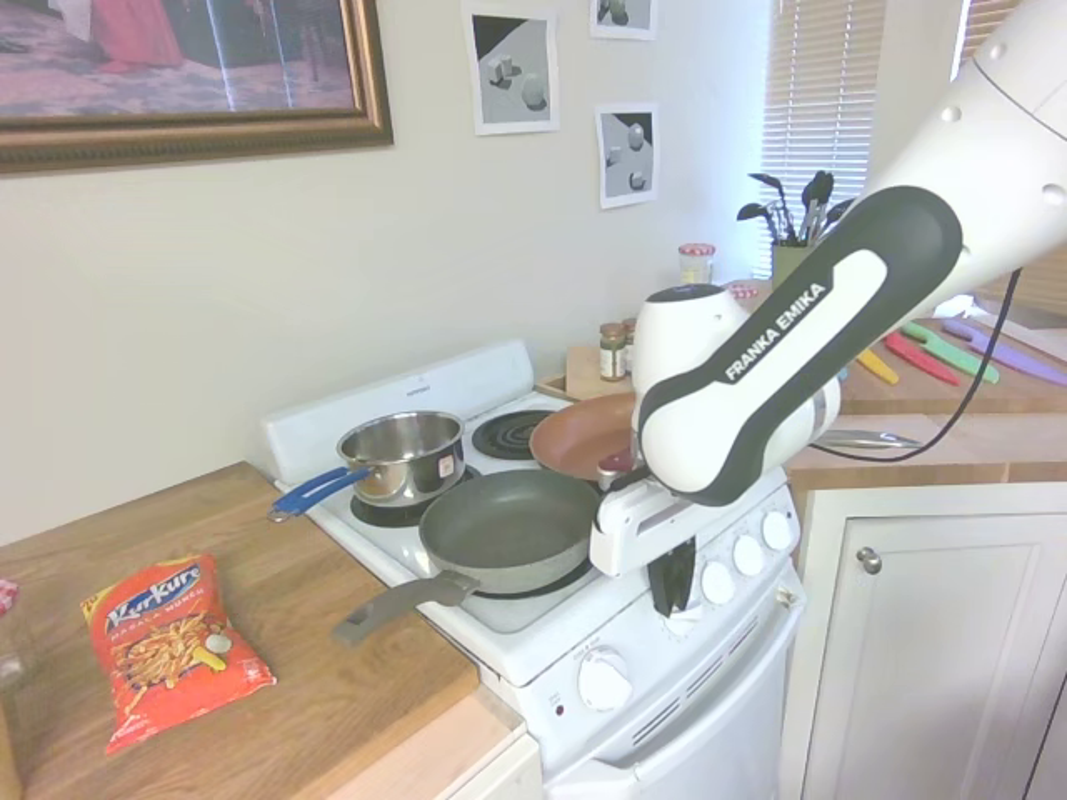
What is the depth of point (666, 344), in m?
0.547
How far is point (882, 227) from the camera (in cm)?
34.8
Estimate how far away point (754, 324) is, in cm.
40.7
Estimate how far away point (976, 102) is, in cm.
33.6
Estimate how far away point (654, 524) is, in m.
0.610
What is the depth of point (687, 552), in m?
0.671
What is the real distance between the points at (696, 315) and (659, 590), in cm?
30.7
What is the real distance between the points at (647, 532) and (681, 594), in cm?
12.5
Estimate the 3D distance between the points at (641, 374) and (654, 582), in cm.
24.1
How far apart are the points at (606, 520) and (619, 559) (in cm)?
3.8
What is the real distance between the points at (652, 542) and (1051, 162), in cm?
41.3
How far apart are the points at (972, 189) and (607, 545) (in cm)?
38.5
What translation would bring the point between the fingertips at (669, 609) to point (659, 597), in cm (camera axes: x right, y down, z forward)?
-1.3, -1.7, -1.4
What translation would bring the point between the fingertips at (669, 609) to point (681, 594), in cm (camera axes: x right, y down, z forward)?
0.9, -2.1, -1.5
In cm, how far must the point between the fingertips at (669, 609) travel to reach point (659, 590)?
3.6
